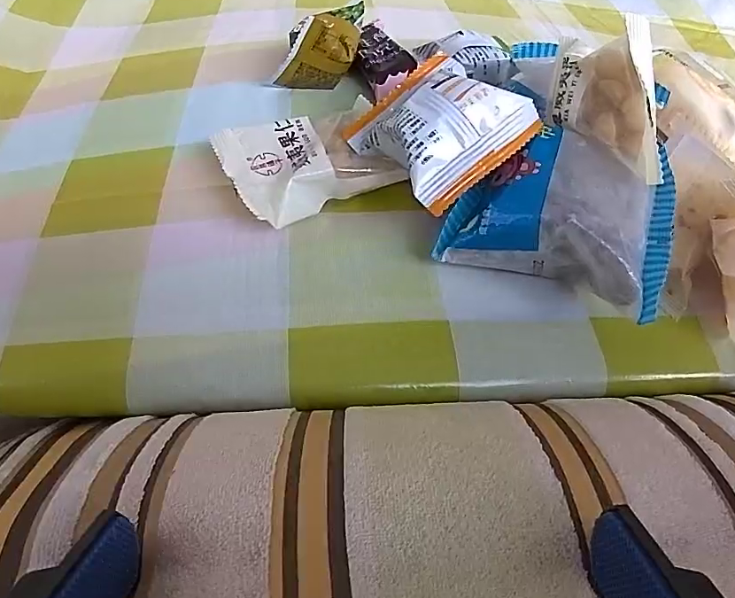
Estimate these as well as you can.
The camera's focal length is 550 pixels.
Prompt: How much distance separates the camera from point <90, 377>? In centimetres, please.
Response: 17.5 centimetres.

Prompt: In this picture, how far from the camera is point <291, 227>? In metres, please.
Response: The depth is 0.219 metres.

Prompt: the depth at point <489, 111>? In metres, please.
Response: About 0.189 metres from the camera.

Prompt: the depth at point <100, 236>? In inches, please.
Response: The camera is 8.4 inches from point <100, 236>.

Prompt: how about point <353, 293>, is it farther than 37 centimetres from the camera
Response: No.

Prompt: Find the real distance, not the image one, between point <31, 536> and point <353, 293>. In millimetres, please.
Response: Around 135 millimetres, point to point.

